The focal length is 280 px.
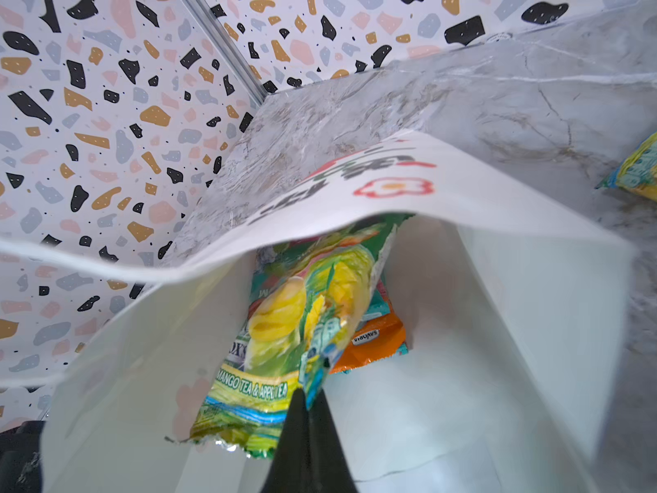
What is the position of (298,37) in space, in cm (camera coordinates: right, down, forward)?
(-6.8, -42.9, 59.5)

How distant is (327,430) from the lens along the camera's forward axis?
7.3cm

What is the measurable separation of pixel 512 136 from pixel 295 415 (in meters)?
0.37

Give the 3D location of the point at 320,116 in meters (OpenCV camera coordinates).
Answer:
(-0.020, -0.247, 0.558)

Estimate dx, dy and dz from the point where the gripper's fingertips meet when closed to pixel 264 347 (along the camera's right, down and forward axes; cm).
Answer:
(-2.5, -0.1, 4.6)

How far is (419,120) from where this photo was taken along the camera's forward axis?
0.42 meters

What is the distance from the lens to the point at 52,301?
52.0 cm

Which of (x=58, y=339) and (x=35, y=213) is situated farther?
(x=58, y=339)

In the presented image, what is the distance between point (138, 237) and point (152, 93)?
0.31m

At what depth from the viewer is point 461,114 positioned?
15.19 inches

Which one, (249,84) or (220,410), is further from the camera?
(249,84)

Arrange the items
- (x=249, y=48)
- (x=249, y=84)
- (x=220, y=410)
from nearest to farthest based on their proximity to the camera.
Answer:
(x=220, y=410) → (x=249, y=48) → (x=249, y=84)

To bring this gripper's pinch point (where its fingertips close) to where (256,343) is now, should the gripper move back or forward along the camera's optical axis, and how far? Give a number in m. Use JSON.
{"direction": "forward", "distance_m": 0.050}

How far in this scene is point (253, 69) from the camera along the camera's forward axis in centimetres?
73.0

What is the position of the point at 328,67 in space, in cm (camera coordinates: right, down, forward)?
(-0.2, -38.2, 62.6)

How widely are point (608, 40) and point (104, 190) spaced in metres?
0.84

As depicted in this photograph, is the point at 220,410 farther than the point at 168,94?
No

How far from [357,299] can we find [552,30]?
473mm

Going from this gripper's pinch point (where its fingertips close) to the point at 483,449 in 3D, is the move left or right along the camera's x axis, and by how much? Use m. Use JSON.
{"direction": "right", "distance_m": 0.119}

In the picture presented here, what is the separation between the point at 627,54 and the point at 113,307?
92.8 centimetres

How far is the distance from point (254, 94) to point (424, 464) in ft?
2.75

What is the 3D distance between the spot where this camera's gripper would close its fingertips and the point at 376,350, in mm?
131

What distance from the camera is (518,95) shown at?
35.5cm

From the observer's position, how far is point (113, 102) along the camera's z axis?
1.787 ft

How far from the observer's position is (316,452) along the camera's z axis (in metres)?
0.07

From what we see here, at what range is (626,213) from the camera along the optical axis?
24.7cm

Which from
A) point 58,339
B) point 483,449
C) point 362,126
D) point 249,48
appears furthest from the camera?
point 249,48
